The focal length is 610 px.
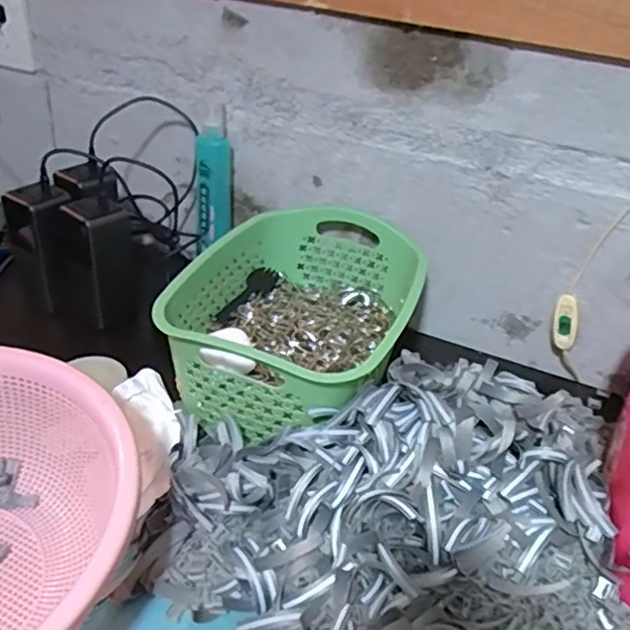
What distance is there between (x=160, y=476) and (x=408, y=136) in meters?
0.39

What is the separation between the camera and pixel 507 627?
40.6 centimetres

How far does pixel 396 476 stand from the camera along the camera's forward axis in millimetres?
445

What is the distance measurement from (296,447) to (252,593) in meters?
0.11

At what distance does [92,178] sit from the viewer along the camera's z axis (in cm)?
66.2

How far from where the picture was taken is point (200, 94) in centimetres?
65.6

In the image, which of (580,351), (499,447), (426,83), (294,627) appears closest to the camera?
(294,627)

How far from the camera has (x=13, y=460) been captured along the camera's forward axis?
484 mm

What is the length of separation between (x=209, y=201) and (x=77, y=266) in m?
0.16

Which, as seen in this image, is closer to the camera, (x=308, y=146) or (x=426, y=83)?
(x=426, y=83)

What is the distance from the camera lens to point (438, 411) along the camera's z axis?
1.493 feet

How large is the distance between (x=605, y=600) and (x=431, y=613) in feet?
0.39

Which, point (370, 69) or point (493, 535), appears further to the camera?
point (370, 69)

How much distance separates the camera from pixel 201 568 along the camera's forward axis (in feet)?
1.41

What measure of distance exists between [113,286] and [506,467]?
42.6 cm

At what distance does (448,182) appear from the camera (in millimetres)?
608

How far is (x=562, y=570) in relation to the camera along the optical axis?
41.9cm

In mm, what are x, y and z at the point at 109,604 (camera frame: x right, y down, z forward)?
(-137, 194, 408)

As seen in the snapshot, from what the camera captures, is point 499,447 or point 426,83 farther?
point 426,83

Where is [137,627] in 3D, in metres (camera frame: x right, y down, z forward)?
(-0.116, 0.204, 0.399)

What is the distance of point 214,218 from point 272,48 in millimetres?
201

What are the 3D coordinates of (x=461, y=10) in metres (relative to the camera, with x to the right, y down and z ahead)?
(0.122, -0.254, 0.508)

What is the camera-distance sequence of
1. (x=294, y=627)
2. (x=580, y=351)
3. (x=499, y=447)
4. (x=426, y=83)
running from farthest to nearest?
(x=580, y=351) > (x=426, y=83) > (x=499, y=447) > (x=294, y=627)
